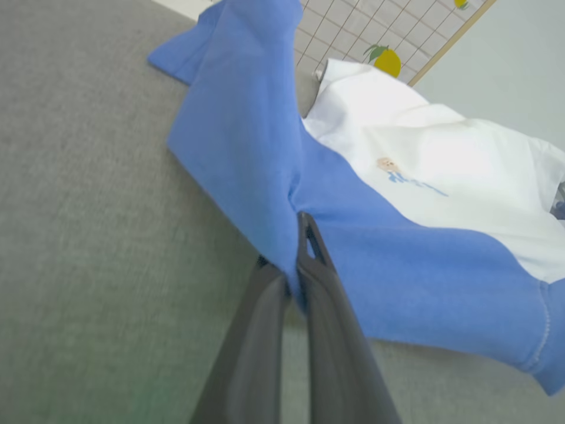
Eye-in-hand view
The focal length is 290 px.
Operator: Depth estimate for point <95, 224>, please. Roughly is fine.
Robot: The estimated depth of point <95, 224> from the camera is 12 centimetres.
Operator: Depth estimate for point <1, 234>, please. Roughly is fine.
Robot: The estimated depth of point <1, 234> from the camera is 11 centimetres.
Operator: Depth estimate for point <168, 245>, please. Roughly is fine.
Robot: The estimated depth of point <168, 245> from the camera is 13 centimetres.
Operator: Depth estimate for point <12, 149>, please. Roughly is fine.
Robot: The estimated depth of point <12, 149> from the camera is 12 centimetres.
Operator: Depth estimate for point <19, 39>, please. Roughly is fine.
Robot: The estimated depth of point <19, 39> from the camera is 15 centimetres.
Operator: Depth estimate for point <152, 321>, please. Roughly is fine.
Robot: The estimated depth of point <152, 321> from the camera is 12 centimetres.
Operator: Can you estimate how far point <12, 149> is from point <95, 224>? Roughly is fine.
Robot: The direct distance between point <95, 224> and point <12, 149> works out to 5 centimetres.
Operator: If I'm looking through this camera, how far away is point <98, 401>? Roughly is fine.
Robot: Relative to the camera, point <98, 401> sits at a depth of 10 centimetres.
